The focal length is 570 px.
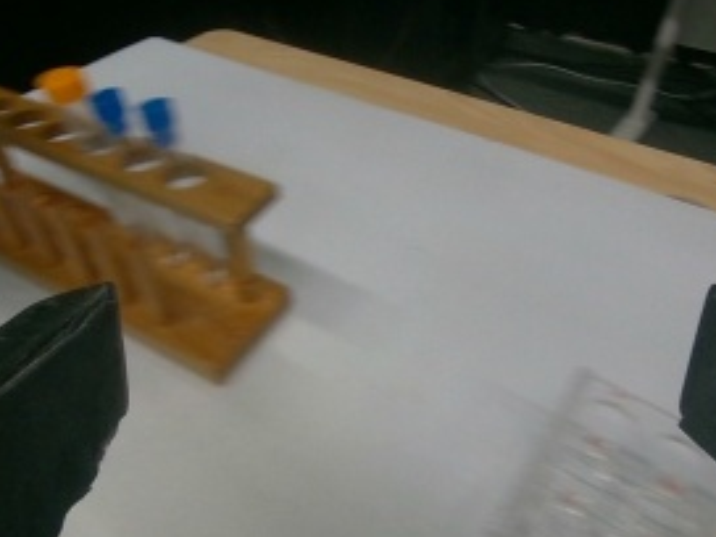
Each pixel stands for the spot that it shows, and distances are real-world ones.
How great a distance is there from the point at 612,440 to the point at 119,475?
8.16 inches

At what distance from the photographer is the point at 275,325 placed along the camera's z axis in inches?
12.69

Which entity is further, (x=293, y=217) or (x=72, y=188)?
(x=72, y=188)

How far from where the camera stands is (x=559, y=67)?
194.6 centimetres

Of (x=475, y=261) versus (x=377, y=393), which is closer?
(x=377, y=393)

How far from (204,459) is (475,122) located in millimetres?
387

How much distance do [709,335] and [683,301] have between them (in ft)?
0.95

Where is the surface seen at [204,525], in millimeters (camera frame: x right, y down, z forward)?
(-66, 110, 241)

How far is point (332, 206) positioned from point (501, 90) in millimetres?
1584

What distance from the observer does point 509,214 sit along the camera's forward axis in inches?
15.57

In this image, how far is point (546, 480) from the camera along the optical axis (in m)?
0.26

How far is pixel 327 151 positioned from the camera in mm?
454

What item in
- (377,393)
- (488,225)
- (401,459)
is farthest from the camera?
(488,225)

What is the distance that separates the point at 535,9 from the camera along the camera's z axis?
2066mm

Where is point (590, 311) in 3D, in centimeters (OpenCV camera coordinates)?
(13.3, 2.5, 33.0)

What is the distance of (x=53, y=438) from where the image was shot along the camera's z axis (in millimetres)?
68

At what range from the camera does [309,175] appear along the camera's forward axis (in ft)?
1.41

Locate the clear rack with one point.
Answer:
[630, 498]
